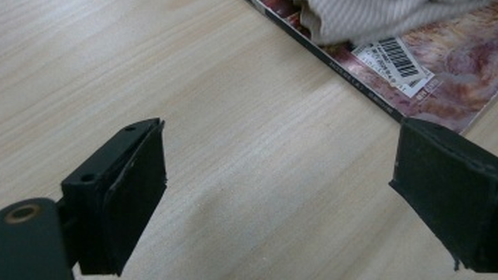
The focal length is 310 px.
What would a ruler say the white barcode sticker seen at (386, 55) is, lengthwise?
The estimate for the length of the white barcode sticker seen at (386, 55) is 3.1 centimeters.

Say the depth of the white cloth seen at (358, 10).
The distance between the lens and the white cloth seen at (358, 10) is 15.2 centimeters.

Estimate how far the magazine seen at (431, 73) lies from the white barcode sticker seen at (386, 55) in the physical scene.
The real-world distance between the white barcode sticker seen at (386, 55) and the magazine seen at (431, 73) is approximately 2.2 centimeters.

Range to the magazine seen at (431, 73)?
The magazine seen at (431, 73) lies at roughly 14.4 centimeters from the camera.

